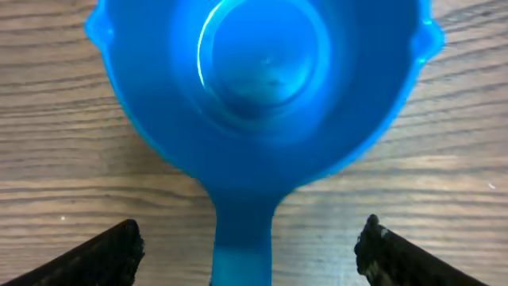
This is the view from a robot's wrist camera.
The remaining forward travel before the fingers are even with the small blue plastic handled scoop is 2 inches.
Along its own axes, the gripper should go toward the small blue plastic handled scoop by 0 inches right and 2 inches up.
